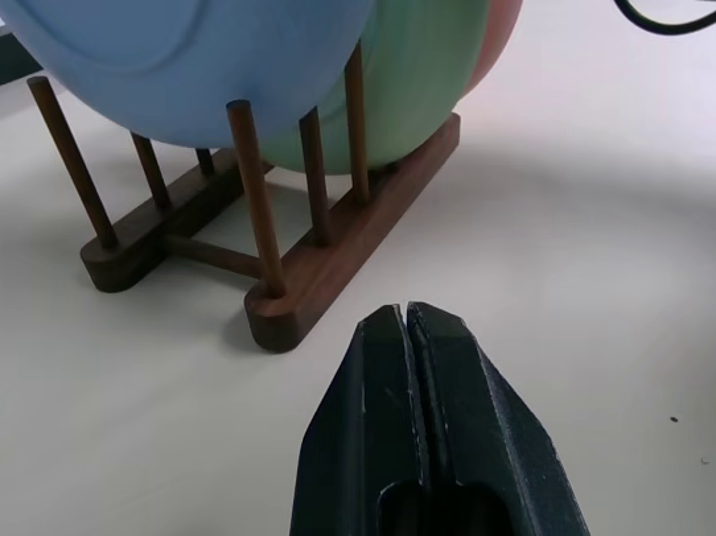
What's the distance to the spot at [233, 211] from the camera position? 30.6 centimetres
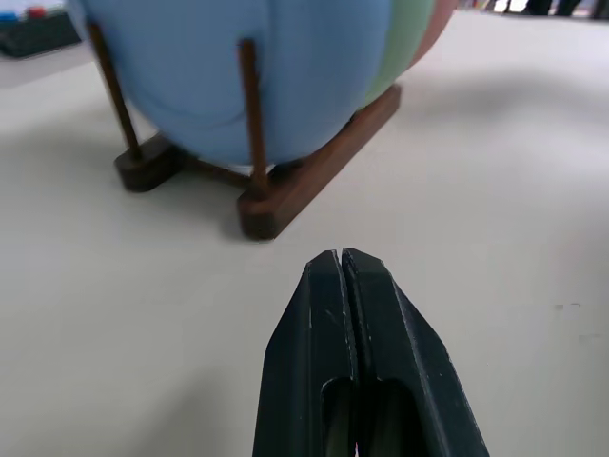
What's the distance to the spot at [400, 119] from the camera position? 31.5 centimetres
